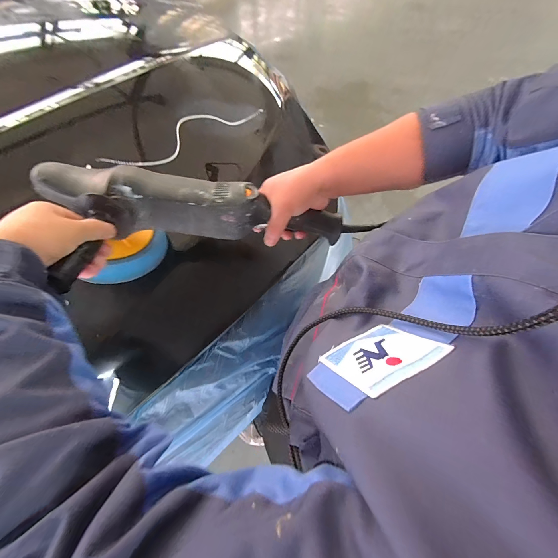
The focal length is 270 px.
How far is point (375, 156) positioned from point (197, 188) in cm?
23.4

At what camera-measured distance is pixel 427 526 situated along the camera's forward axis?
0.325 ft

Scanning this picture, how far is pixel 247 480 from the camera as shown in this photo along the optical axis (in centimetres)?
16.4

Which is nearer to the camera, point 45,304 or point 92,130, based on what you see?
point 45,304

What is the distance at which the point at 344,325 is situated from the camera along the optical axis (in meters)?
0.238

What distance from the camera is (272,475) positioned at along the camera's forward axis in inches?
6.65

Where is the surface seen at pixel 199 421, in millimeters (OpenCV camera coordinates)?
(-145, 260, 498)

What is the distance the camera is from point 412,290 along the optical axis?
233 mm

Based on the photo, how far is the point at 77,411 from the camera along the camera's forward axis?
181 mm

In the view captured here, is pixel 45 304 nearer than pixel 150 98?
Yes

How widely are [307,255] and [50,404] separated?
498 millimetres

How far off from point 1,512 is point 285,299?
47.3 centimetres

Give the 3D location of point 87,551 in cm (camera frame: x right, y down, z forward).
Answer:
(-8.3, 11.9, 11.9)

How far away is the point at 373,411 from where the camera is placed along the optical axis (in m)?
0.137

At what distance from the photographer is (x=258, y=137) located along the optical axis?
0.672 metres

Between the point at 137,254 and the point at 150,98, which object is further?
the point at 150,98

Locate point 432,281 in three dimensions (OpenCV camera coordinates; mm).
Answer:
(120, 2, 214)

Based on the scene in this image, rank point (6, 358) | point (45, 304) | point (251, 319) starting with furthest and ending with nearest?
1. point (251, 319)
2. point (45, 304)
3. point (6, 358)

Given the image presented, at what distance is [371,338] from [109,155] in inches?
50.77

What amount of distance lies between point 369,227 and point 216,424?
45.7 cm

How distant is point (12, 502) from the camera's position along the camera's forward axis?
0.139m

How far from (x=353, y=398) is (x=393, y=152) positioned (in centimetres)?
29.4

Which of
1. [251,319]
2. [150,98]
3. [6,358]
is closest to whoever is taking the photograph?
[6,358]
